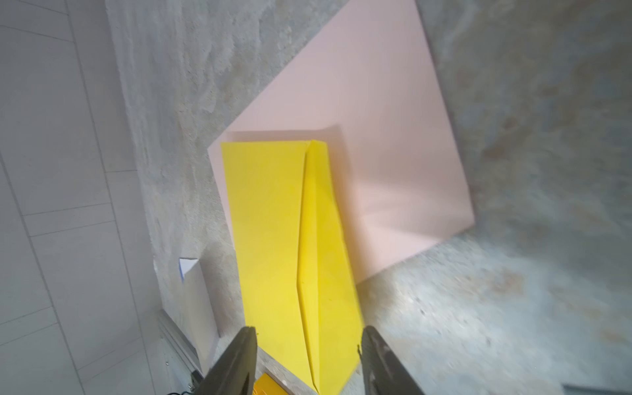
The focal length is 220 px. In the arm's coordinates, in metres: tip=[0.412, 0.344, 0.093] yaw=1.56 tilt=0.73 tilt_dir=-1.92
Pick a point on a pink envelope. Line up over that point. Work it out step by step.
Pink envelope: pixel (377, 137)
Where the gripper would land: (376, 270)
Error right in the image ~ -0.005 m
Error up in the image ~ 0.080 m
Image right, in the arm's axes = (cos(yaw), sin(yaw)) = (cos(1.56), sin(1.56)) = (0.011, 1.000)
Image up, in the arm's axes = (-sin(yaw), cos(yaw)) = (-1.000, 0.011)
Move = error right * image right + error up * image up = -0.005 * (0.011, 1.000) + 0.080 * (-1.000, 0.011) = (-0.080, -0.004) m
New position = tip + move = (0.412, 0.344) + (-0.080, -0.004) = (0.332, 0.340) m
Length of the move = sqrt((-0.080)**2 + (-0.004)**2) = 0.080 m
Lined up before the move (within 0.02 m)? 0.080 >= 0.02, so no
